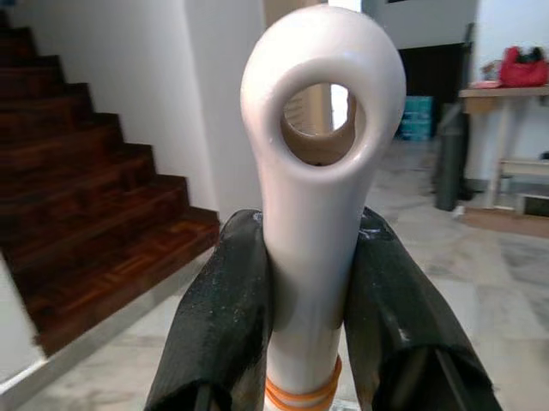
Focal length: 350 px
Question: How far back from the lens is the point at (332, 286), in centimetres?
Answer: 7.6 centimetres

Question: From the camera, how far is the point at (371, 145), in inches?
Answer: 2.7 inches

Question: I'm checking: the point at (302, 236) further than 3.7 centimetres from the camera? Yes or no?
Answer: yes

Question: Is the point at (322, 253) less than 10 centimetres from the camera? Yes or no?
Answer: yes

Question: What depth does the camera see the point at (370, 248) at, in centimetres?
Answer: 7.8 centimetres

